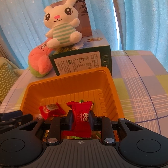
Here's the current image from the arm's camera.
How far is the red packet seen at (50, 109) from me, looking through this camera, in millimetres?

Looks like 245 mm.

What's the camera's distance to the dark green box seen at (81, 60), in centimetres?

It's 30.3 cm away.

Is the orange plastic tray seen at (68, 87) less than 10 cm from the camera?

Nope.

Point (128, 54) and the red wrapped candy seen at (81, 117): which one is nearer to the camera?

That would be the red wrapped candy seen at (81, 117).

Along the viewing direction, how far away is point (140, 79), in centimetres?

It's about 31.0 cm away.

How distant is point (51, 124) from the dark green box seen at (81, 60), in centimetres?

It comes to 25.3 cm.

